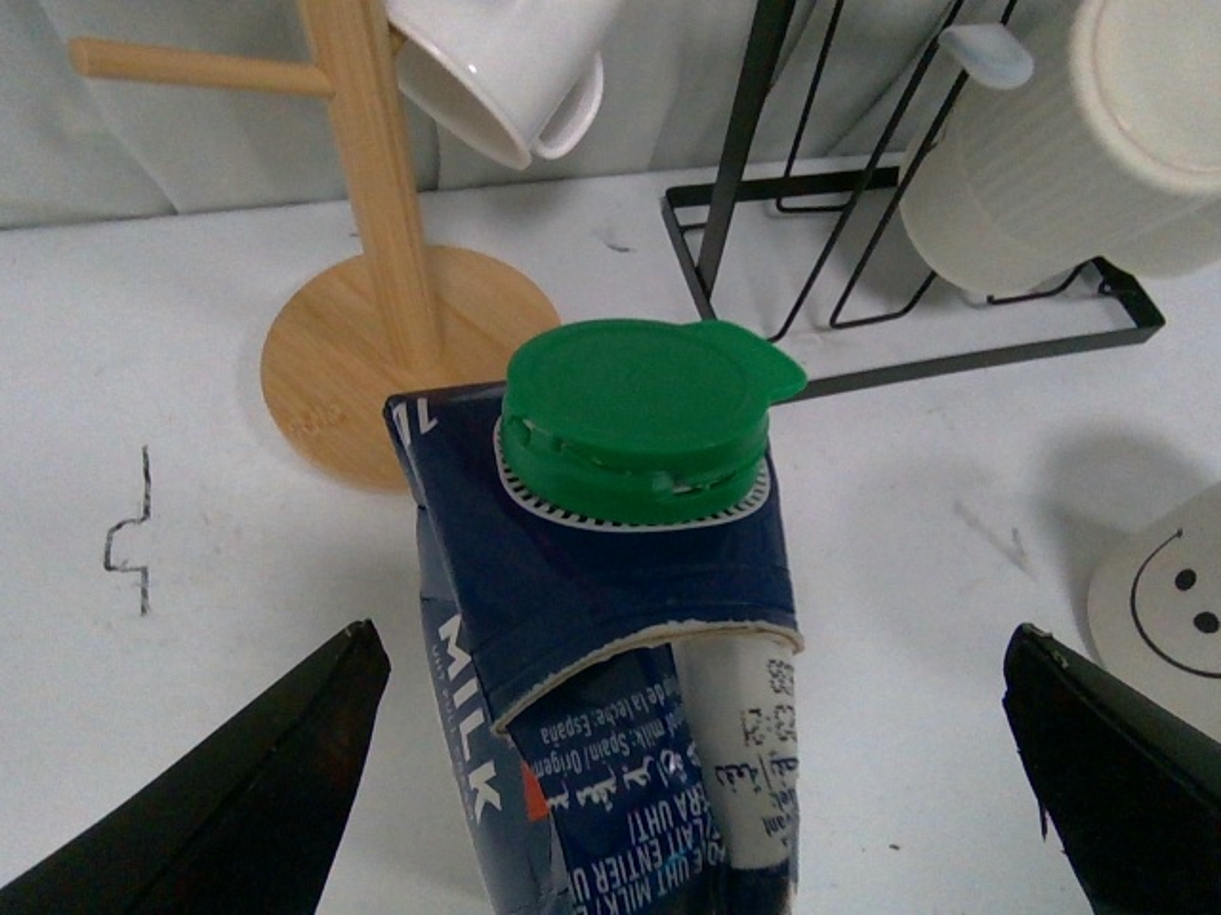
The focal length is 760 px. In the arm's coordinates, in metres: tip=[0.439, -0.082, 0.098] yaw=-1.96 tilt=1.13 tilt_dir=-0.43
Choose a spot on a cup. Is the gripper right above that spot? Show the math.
Cup: at (502, 71)
Where the gripper would land: (676, 629)
Gap right in the image: about -0.038 m
Gap up in the image: about 0.172 m
Image right, in the arm's axes = (cos(yaw), sin(yaw)) = (cos(-1.96), sin(-1.96)) = (-0.379, -0.925)
Image up, in the arm's axes = (-sin(yaw), cos(yaw)) = (0.925, -0.379)
Move = gap right * image right + gap up * image up = -0.038 * (-0.379, -0.925) + 0.172 * (0.925, -0.379) = (0.174, -0.030) m
Target = tip + move = (0.439, -0.082) + (0.174, -0.030) = (0.613, -0.112) m
Length of the move = sqrt(0.174^2 + (-0.030)^2) = 0.177 m
Lined up (within 0.02 m)? 0.177 >= 0.02, so no
